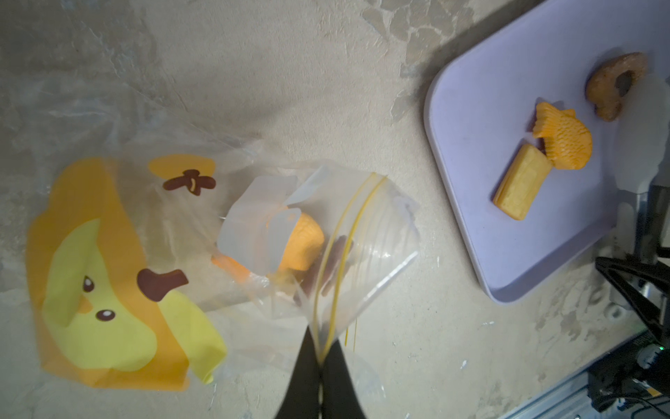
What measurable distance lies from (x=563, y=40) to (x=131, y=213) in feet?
1.126

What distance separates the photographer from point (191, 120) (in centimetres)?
14.4

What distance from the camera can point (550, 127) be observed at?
7.67 inches

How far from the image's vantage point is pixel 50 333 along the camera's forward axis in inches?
5.57

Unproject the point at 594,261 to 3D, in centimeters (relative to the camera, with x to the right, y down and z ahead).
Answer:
(30.3, 6.1, 26.3)

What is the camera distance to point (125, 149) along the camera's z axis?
0.456 feet

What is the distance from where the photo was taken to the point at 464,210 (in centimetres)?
20.5

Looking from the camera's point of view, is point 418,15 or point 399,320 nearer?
point 418,15

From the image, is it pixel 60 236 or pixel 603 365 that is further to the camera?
pixel 603 365

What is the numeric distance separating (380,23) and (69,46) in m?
0.180

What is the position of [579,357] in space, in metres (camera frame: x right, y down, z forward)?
(0.323, 0.182, 0.297)

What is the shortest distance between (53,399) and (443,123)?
335 mm

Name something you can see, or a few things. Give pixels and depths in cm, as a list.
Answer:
- resealable bag (120, 271): 14.5 cm
- lilac tray (482, 120): 19.0 cm
- worktop (289, 73): 15.1 cm

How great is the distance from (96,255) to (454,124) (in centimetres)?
25.9

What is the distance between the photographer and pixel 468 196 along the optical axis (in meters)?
0.203

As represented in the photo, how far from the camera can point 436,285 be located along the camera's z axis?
0.712 ft

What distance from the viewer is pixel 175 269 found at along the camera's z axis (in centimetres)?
15.5

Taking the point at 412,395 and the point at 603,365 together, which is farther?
the point at 603,365
